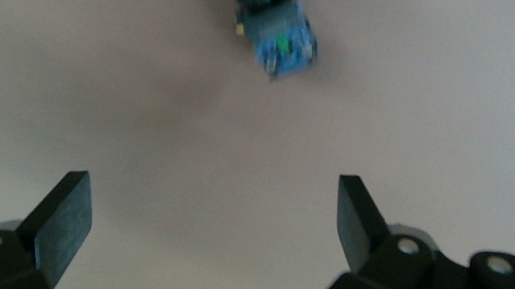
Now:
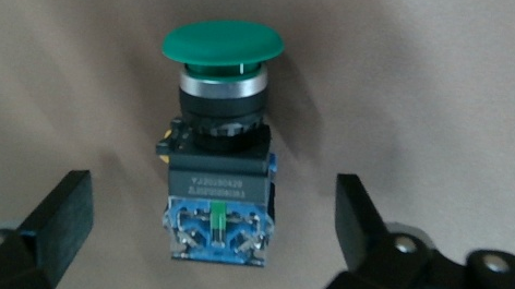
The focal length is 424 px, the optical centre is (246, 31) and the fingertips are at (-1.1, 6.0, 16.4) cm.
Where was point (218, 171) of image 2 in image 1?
[270, 19]
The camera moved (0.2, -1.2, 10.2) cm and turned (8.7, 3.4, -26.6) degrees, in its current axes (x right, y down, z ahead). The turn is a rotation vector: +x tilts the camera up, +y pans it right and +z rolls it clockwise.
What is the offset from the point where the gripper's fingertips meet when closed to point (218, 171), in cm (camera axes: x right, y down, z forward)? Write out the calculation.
In image 1: (270, 19)
Lens distortion: small
Corrected for the turn = (270, 19) rotated by (-8.7, -3.4, 26.6) degrees = (234, 88)
Shift in y = 88 - 171 = -83 px
Pixels from centre = 88 - 31 = 57 px
Depth = (focal length · move down - pixels from centre · move ahead) / shift = (424 · (-1.2) - 57 · 10.2) / (-83) = (-508.8 - 581.4) / (-83) = -1090.2 / (-83) = 13.1 cm
Right of the camera = (x - centre x) · depth / focal length = (218 - 246) · 13.1 / 424 = -0.9 cm
Down from the camera = (y - centre y) · depth / focal length = (171 - 31) · 13.1 / 424 = 4.3 cm
From the fingertips = (right, down, depth) - fingertips = (-0.9, 4.3, 13.1) - (-1.1, 6.0, 16.4) = (0.2, -1.7, -3.3) cm
Would the fingertips close on that exact spot? no
